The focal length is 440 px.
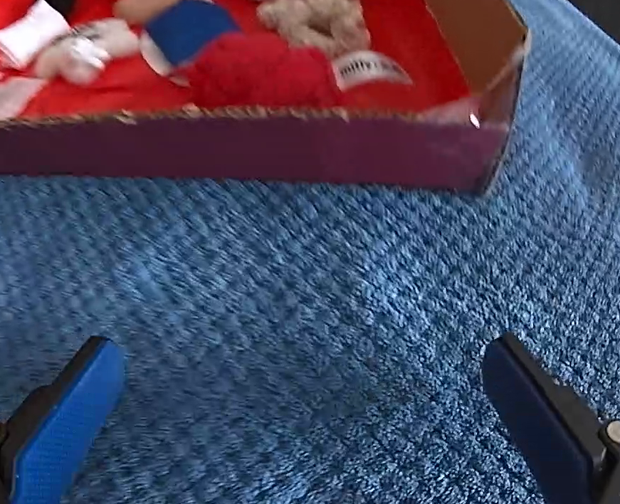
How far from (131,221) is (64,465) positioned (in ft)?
0.318

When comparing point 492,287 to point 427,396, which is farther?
point 492,287

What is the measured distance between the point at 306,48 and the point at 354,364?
12.0cm

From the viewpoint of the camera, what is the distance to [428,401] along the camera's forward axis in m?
0.115

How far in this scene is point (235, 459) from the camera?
0.105 meters

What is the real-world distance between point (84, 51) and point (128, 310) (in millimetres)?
145

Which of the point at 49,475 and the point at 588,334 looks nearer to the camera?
the point at 49,475

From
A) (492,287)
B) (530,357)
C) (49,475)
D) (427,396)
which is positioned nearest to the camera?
(49,475)

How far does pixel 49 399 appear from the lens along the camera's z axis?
0.076 meters

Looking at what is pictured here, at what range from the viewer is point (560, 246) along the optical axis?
0.480ft

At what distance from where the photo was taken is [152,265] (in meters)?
0.141

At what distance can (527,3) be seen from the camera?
11.92 inches

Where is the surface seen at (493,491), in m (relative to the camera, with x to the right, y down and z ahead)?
(0.049, 0.066, 0.098)

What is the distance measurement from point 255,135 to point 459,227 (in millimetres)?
79

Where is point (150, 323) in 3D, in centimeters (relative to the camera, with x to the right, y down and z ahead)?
(-4.9, 2.3, 12.8)

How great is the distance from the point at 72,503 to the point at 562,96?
292mm

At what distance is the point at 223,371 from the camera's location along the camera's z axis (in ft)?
0.395

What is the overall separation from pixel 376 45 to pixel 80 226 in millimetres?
181

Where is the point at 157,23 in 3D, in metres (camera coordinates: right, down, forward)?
(-0.090, -0.133, 0.220)

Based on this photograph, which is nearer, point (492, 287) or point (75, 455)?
point (75, 455)

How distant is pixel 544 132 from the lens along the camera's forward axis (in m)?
0.191

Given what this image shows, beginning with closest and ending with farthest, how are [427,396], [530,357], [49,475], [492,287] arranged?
[49,475] → [530,357] → [427,396] → [492,287]

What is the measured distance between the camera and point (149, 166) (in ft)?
0.495
